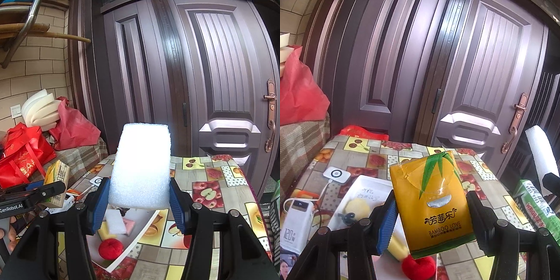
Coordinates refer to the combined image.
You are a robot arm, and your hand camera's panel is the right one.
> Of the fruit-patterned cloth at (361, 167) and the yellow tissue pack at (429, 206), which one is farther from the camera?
the fruit-patterned cloth
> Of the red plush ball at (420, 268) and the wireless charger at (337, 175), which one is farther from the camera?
the wireless charger
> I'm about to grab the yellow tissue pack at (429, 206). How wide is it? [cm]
about 4.9 cm
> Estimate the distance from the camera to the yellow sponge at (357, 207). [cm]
about 34.5 cm
